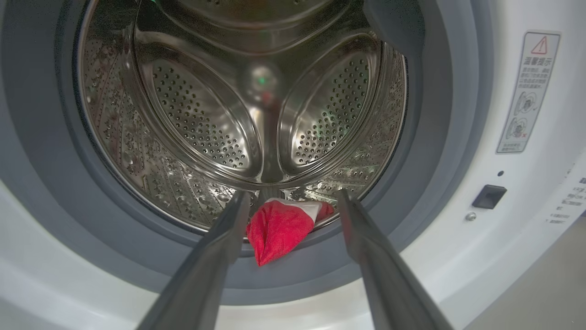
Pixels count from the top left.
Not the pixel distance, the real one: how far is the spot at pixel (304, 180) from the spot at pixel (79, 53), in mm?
428 mm

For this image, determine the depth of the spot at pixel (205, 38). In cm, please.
37.9 cm

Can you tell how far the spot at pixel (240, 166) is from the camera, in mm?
513 mm

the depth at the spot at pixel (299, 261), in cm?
22.3 cm

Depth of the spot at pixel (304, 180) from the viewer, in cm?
52.0 cm

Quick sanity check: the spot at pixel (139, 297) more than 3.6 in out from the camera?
Yes

